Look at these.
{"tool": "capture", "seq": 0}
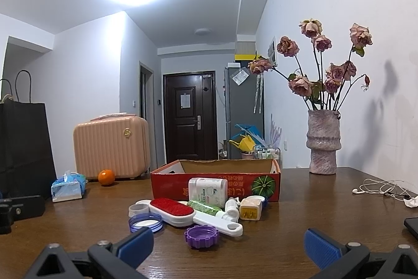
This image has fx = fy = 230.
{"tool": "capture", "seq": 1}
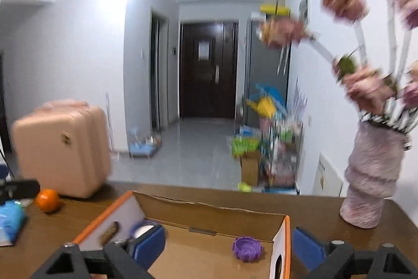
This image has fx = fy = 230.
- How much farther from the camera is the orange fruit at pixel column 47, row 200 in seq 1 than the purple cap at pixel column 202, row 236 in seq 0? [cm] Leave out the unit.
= 10.8
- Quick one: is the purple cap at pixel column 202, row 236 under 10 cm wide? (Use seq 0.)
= yep
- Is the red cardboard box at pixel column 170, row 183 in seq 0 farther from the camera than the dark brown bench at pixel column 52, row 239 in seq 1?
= yep
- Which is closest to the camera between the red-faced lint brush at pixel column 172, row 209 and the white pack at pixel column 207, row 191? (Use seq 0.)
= red-faced lint brush
